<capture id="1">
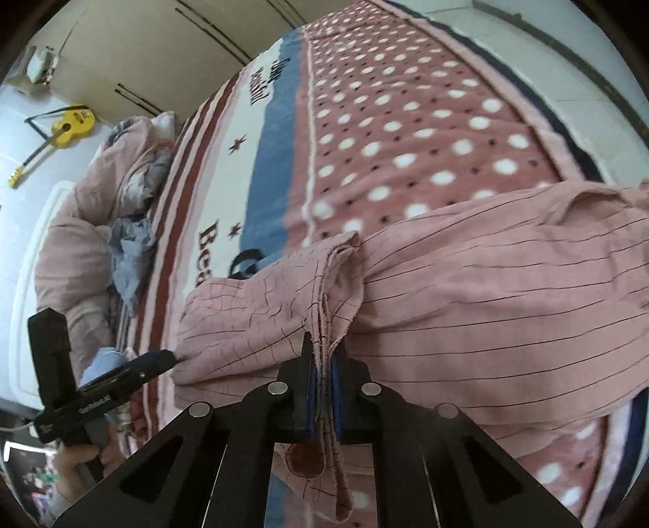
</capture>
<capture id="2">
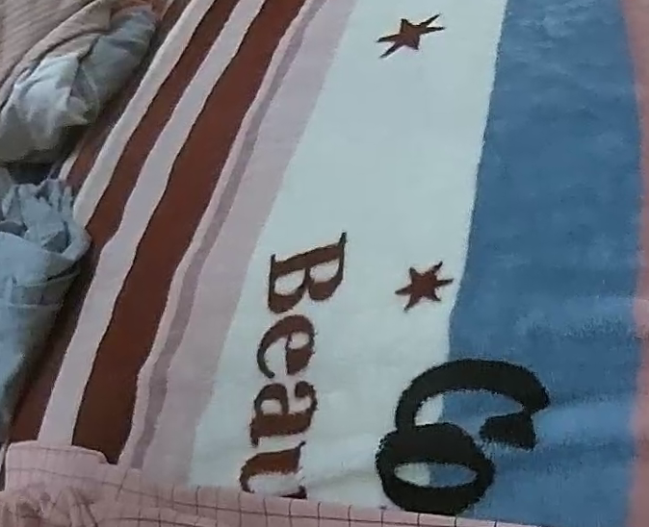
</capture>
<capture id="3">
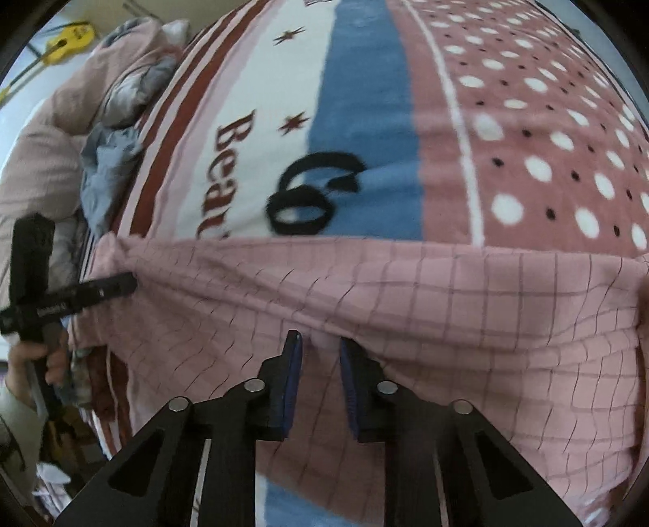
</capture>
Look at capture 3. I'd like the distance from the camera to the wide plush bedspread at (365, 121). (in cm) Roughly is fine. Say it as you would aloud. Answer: Fifteen centimetres
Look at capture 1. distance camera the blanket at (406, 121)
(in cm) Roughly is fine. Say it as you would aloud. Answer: Twenty-two centimetres
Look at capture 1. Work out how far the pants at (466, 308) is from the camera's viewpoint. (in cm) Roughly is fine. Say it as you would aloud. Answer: Thirteen centimetres
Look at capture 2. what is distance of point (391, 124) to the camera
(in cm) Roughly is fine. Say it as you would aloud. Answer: Thirty-five centimetres
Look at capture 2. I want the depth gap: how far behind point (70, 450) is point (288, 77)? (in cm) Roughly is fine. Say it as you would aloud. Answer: Ten centimetres
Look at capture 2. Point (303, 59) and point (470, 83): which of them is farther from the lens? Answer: Point (303, 59)
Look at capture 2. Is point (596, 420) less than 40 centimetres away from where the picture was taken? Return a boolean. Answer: True
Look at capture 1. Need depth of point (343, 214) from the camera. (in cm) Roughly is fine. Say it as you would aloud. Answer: Twenty-three centimetres
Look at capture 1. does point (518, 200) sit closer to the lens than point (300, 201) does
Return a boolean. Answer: True
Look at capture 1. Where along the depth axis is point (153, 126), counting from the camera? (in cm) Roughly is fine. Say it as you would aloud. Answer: Sixty-nine centimetres
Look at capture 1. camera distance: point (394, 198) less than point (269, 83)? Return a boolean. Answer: True
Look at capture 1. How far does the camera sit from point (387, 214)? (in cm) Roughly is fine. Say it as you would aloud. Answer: Twenty centimetres
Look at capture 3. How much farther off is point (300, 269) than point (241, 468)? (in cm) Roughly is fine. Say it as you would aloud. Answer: Nine centimetres
